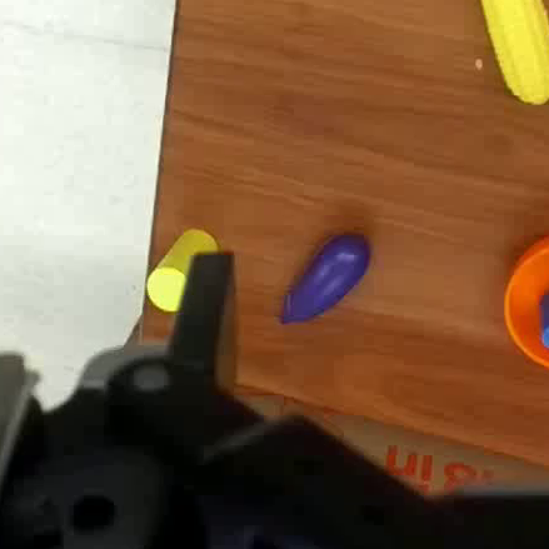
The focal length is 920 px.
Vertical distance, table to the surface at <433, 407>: 0mm
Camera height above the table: 561mm
